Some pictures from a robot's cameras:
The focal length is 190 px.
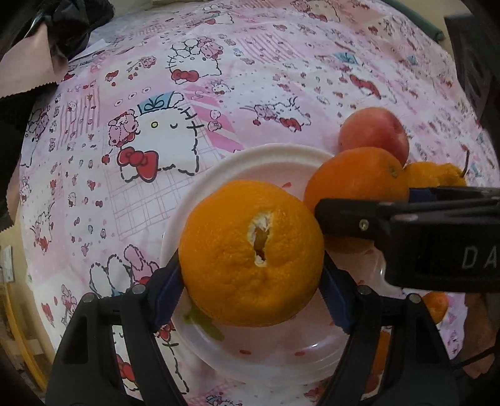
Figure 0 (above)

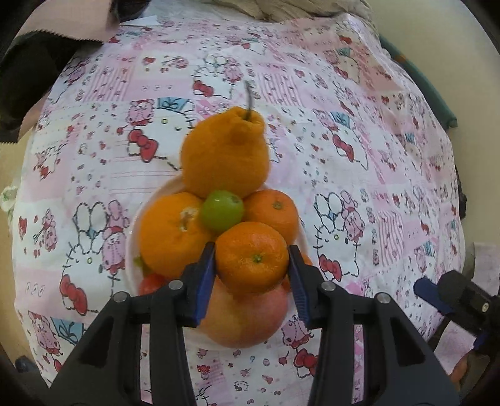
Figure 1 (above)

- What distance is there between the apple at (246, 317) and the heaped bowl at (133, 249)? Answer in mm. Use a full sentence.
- The distance of the apple at (246, 317) from the heaped bowl at (133, 249) is about 125 mm.
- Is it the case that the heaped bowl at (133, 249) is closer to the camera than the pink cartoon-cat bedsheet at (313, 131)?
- Yes
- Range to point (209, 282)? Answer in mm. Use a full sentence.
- The z-distance from the camera to point (209, 282) is 92 mm.
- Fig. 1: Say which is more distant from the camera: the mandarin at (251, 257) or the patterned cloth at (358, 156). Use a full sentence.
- Given the mandarin at (251, 257) and the patterned cloth at (358, 156), the farther one from the lens is the patterned cloth.
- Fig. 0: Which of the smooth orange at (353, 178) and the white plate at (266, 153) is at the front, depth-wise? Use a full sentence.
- Out of the smooth orange at (353, 178) and the white plate at (266, 153), closest to the camera is the smooth orange.
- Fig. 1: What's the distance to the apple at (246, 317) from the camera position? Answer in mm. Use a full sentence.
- Measured from the camera, the apple at (246, 317) is 118 mm away.
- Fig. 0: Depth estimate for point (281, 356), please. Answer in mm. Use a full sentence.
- Measured from the camera, point (281, 356) is 112 mm away.
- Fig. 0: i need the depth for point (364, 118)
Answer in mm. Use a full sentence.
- Relative to the camera, point (364, 118) sits at a depth of 147 mm.
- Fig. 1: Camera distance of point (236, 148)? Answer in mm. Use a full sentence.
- From the lens, point (236, 148) is about 139 mm away.
